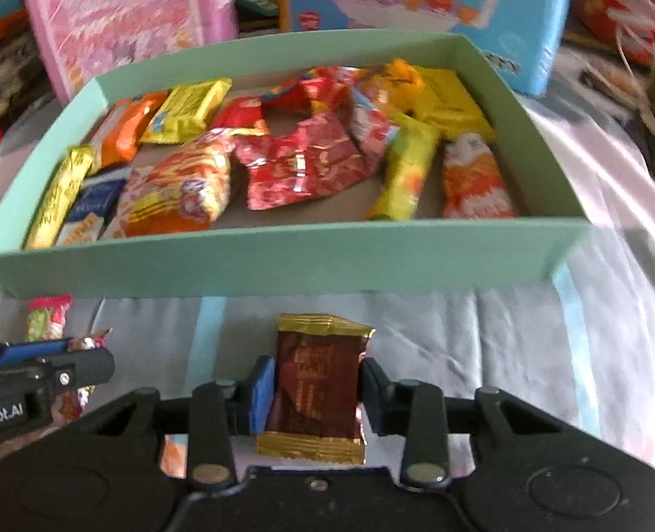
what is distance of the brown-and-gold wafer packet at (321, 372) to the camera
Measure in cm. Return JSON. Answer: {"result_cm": 13.7}
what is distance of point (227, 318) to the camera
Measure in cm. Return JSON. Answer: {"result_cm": 19.7}
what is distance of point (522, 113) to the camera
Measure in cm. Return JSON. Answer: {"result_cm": 20.6}
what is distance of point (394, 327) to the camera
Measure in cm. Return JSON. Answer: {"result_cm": 18.9}
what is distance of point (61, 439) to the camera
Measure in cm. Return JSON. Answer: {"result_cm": 5.3}
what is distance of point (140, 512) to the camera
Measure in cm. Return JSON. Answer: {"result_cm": 4.0}
